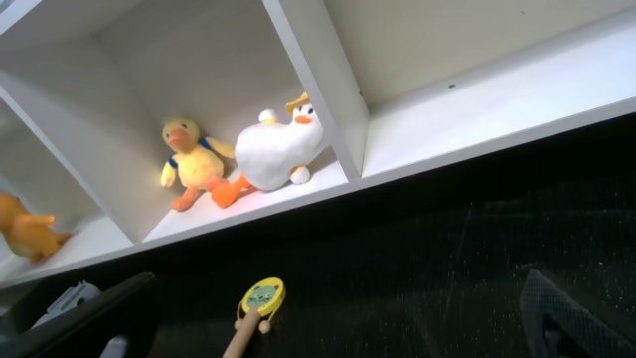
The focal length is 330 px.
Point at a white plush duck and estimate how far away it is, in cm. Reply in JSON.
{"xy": [276, 148], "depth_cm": 34.1}
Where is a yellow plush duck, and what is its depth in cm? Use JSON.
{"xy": [193, 162], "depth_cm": 45.6}
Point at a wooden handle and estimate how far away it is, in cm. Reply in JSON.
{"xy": [241, 337], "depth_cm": 31.1}
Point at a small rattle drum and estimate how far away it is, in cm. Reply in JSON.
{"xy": [261, 302], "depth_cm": 34.3}
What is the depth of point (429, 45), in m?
0.415
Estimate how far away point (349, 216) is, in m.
0.428
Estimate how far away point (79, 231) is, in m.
0.613
